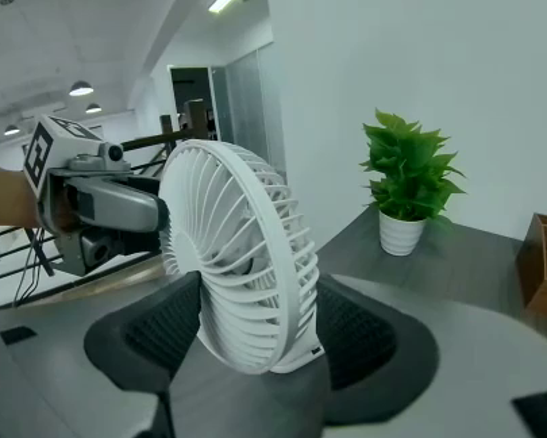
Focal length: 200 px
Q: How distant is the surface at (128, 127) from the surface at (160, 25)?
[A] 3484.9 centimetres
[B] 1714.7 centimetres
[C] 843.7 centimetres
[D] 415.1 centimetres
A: [D] 415.1 centimetres
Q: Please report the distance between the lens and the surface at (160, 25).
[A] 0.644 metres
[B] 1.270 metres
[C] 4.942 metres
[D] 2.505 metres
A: [B] 1.270 metres
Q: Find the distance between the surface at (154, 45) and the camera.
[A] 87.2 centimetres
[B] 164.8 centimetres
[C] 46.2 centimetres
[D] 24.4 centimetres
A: [B] 164.8 centimetres
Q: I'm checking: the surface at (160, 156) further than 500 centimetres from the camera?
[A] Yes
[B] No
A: [B] No
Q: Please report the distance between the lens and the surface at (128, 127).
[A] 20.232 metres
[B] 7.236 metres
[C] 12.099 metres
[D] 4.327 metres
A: [D] 4.327 metres
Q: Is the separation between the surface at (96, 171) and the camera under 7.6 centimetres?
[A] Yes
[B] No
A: [B] No
